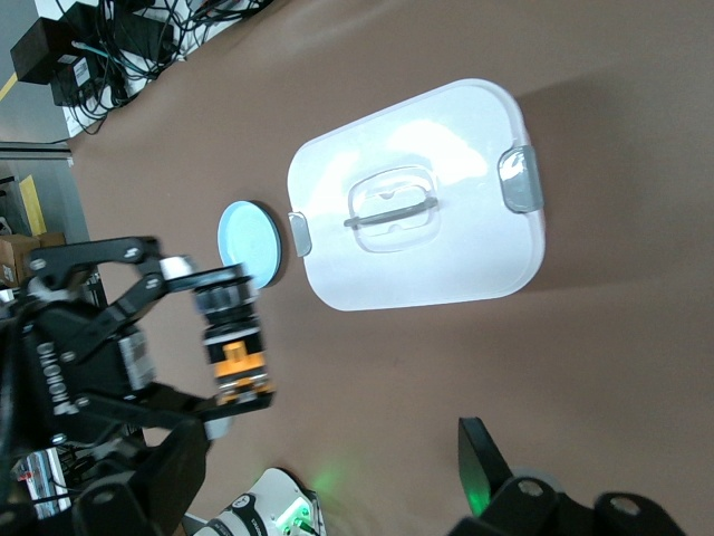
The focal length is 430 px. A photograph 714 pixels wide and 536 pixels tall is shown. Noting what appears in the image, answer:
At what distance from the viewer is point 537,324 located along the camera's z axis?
0.60 metres

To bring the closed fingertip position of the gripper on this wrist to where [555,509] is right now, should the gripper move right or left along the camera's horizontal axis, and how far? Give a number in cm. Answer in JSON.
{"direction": "right", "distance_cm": 5.5}

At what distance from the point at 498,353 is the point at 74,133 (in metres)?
1.33

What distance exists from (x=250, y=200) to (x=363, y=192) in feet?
1.36

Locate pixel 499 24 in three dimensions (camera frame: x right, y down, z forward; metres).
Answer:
(0.182, -0.321, 0.558)

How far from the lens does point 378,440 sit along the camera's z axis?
2.674 ft

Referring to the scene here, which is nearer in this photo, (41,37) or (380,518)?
(380,518)

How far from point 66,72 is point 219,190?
0.61 meters

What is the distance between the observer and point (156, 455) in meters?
0.12

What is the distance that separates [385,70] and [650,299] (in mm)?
486

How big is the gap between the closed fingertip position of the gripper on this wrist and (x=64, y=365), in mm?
232

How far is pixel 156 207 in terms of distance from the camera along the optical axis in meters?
1.09

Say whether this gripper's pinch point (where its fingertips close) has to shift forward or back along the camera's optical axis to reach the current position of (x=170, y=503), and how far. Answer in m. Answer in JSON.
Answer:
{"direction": "back", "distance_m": 0.041}

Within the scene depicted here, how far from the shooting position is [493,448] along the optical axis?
12.6 cm

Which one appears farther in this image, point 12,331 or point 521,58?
point 521,58

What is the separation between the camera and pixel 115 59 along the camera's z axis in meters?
1.03

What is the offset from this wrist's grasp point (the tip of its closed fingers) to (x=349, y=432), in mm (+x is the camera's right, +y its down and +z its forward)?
(-9, 263, 691)

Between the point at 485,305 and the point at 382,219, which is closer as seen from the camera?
the point at 382,219

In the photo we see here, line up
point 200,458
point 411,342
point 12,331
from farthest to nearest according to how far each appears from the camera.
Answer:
point 411,342 > point 12,331 > point 200,458

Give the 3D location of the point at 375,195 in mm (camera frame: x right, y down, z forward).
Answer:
(20, -92, 537)

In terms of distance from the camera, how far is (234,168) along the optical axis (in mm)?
898

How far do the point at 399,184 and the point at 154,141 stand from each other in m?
0.79

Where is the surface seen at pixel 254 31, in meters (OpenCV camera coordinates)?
(-0.195, -0.443, 0.798)

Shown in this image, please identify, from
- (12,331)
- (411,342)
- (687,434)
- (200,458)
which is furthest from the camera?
(411,342)

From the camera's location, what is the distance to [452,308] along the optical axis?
67.4 centimetres

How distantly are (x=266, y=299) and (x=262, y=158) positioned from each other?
0.29 meters

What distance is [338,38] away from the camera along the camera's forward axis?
0.70 metres
